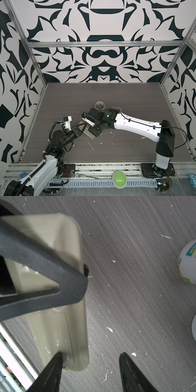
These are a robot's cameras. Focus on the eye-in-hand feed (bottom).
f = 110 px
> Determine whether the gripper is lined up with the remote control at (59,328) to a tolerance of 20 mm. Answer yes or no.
No
